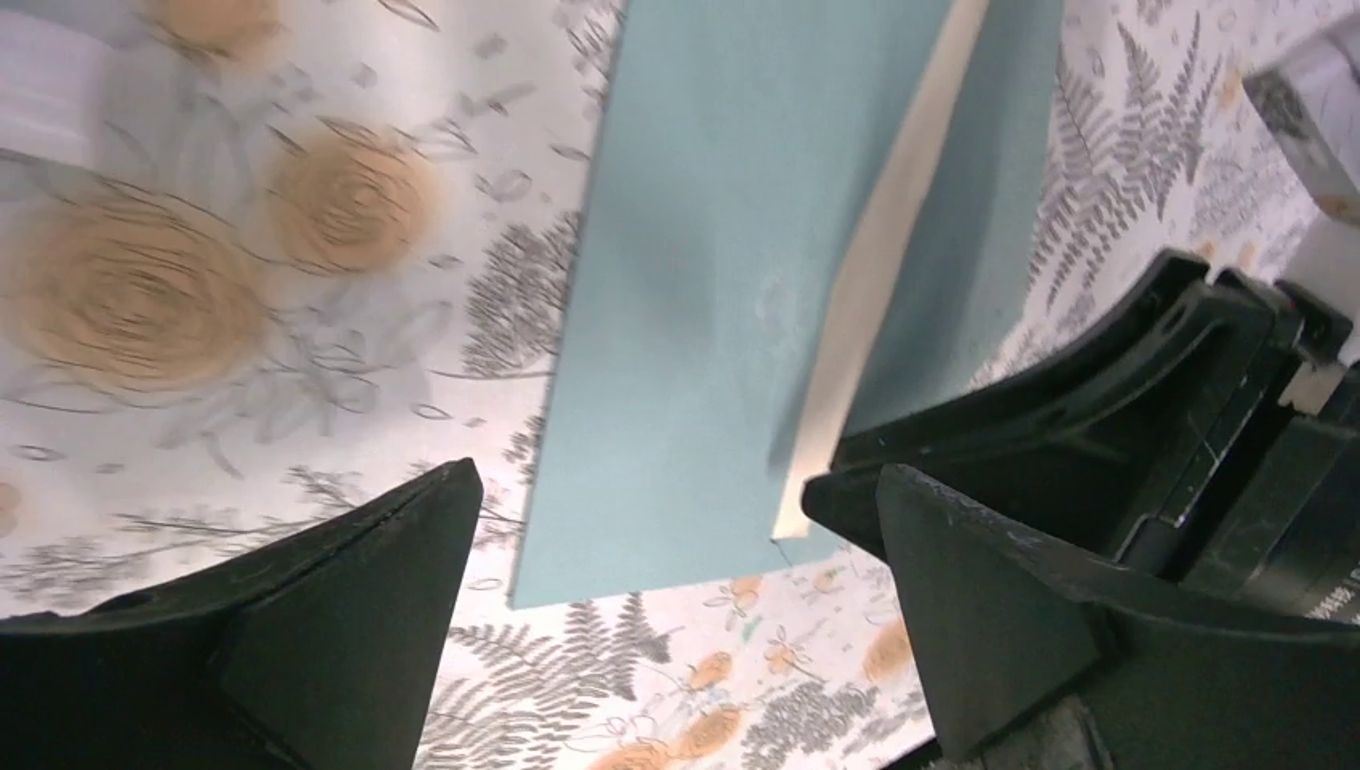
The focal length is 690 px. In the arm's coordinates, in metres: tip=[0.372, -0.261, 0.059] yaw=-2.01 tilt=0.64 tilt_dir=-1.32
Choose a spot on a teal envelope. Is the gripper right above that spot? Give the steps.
Teal envelope: at (762, 92)
Where the gripper would land: (587, 391)
Offset right in the image ≈ 0.050 m
Offset up in the image ≈ 0.072 m
Image right, in the arm's axes = (cos(yaw), sin(yaw)) = (cos(-2.01), sin(-2.01)) = (-0.425, -0.905)
Image up, in the arm's axes = (-sin(yaw), cos(yaw)) = (0.905, -0.425)
Move = offset right × image right + offset up × image up = 0.050 × (-0.425, -0.905) + 0.072 × (0.905, -0.425) = (0.044, -0.076) m
New position = tip + move = (0.372, -0.261) + (0.044, -0.076) = (0.416, -0.337) m
Length of the move = √(0.044² + (-0.076)²) = 0.088 m
Lined up (within 0.02 m)? 0.088 ≥ 0.02, so no
